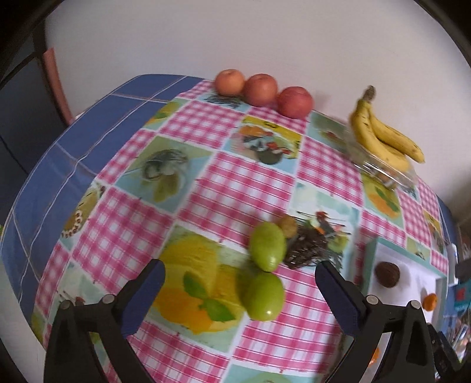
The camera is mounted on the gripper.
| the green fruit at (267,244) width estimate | 0.039 metres |
